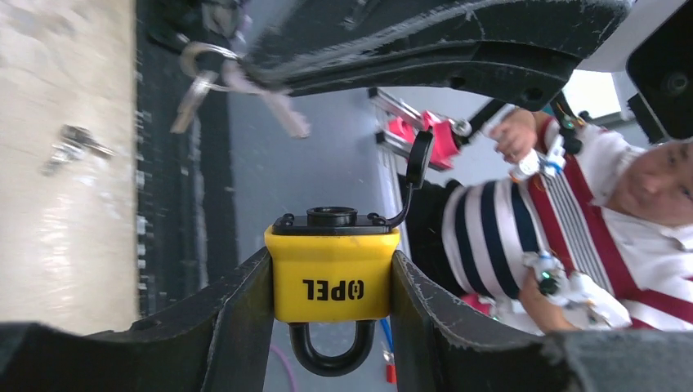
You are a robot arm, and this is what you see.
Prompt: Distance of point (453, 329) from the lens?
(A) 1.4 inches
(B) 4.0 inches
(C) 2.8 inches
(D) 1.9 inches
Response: C

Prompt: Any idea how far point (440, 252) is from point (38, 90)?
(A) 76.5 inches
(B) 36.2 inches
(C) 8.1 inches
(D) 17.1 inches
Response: B

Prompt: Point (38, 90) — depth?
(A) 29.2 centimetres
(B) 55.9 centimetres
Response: A

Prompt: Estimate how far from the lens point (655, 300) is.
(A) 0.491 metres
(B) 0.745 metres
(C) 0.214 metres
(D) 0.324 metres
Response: B

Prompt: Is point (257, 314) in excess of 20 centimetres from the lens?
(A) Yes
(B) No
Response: B

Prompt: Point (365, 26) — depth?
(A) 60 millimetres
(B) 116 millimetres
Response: B

